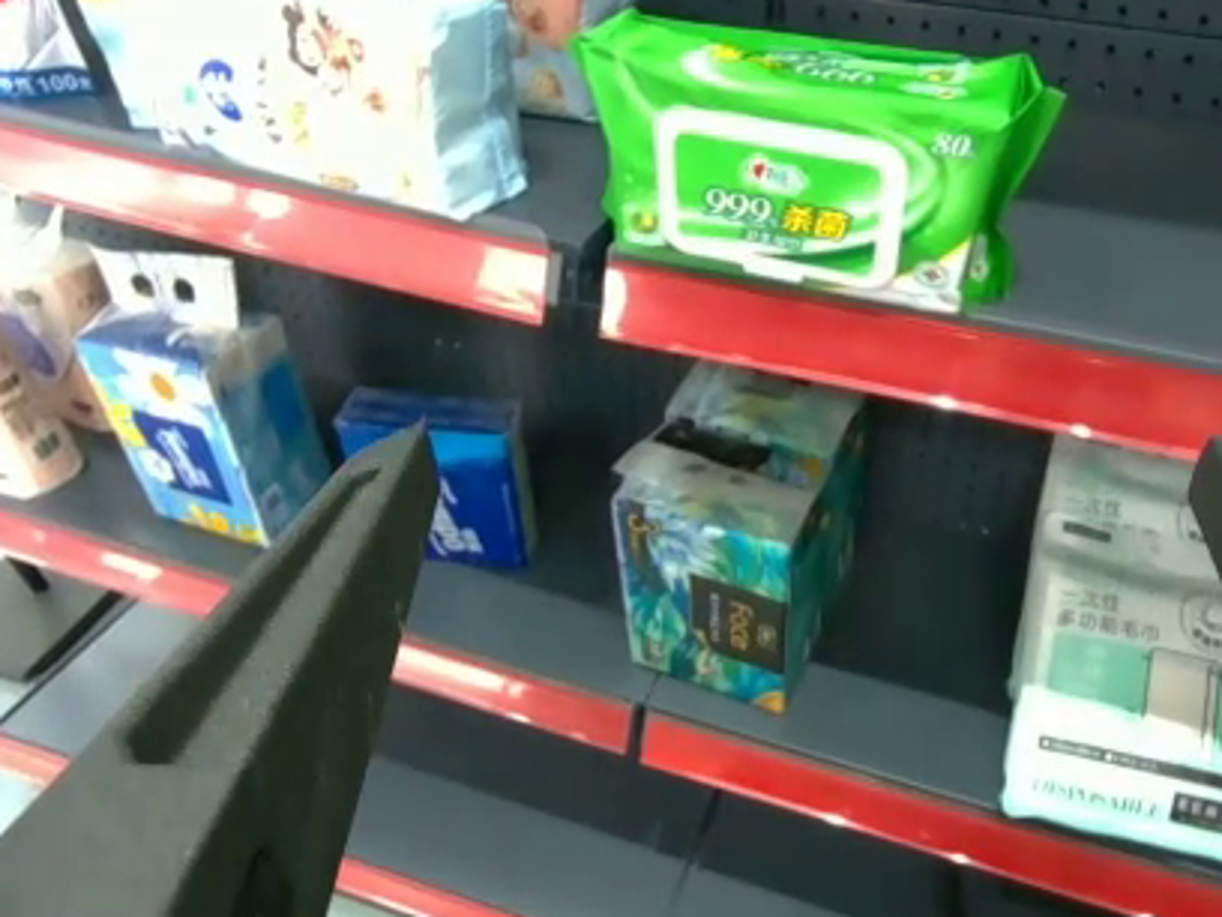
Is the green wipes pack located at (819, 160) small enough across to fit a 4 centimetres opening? nope
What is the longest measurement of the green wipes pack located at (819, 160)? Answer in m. about 0.183 metres
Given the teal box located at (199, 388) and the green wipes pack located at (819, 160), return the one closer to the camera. the green wipes pack
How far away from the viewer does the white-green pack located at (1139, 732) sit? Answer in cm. about 69.2 centimetres
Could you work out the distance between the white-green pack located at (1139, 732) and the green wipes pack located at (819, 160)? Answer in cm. about 47.6 centimetres
